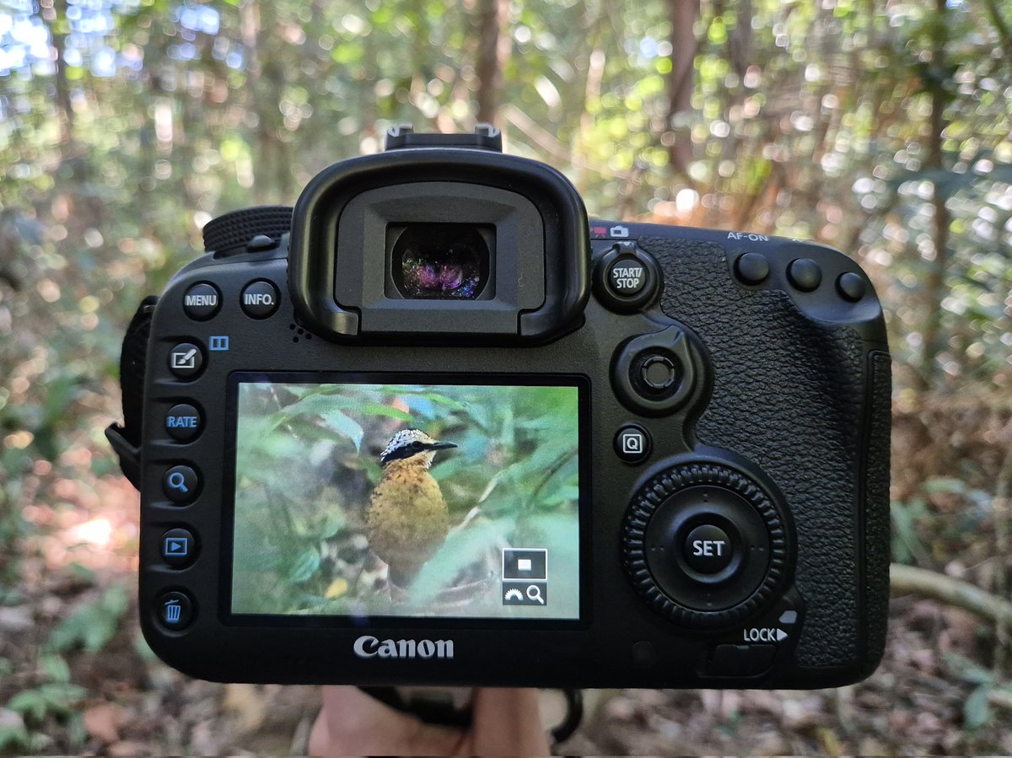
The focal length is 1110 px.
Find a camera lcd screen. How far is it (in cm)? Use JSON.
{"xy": [406, 498], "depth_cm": 20.8}
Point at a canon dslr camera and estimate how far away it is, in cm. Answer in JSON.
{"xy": [509, 443], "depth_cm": 20.9}
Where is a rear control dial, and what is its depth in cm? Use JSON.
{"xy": [705, 545], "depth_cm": 20.9}
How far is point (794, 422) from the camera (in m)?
0.217
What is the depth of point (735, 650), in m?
0.212
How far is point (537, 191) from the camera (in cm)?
21.1
